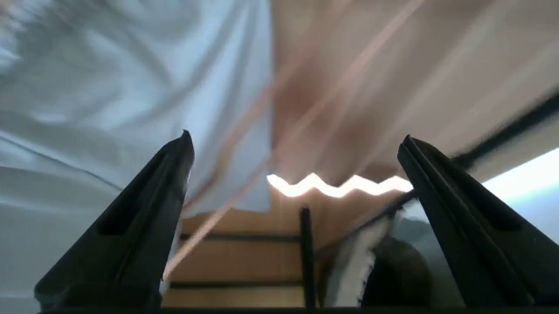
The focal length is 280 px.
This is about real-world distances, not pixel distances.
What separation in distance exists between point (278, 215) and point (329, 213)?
0.664 ft

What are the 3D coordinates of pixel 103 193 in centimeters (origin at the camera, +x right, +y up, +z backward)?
(-16.4, -3.2, -26.3)

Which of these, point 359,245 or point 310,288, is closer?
point 359,245

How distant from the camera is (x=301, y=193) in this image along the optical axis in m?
1.109

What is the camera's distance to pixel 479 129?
836mm

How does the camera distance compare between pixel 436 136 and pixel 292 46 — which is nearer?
pixel 292 46

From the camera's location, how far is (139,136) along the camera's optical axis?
0.911ft

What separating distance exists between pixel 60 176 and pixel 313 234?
93.0 centimetres

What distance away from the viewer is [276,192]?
43.06 inches

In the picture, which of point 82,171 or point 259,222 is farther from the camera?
point 259,222

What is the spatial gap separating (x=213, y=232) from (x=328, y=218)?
1.413 feet

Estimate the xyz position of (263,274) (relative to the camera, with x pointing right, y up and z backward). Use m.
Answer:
(-0.055, -0.399, -0.978)

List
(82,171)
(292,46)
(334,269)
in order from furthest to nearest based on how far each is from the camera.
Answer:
(334,269)
(292,46)
(82,171)

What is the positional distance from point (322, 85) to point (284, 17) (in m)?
0.192

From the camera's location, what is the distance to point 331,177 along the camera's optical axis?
1063 millimetres

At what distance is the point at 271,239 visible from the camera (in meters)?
1.023

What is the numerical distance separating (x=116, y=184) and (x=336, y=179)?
89.4 centimetres

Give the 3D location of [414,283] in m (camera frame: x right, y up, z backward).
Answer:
(0.459, -0.429, -0.967)

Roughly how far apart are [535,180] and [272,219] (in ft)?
2.838

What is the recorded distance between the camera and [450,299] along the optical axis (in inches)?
32.55

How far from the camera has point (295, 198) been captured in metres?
1.097

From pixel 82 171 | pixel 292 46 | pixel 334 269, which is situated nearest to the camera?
pixel 82 171

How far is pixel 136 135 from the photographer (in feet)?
0.898
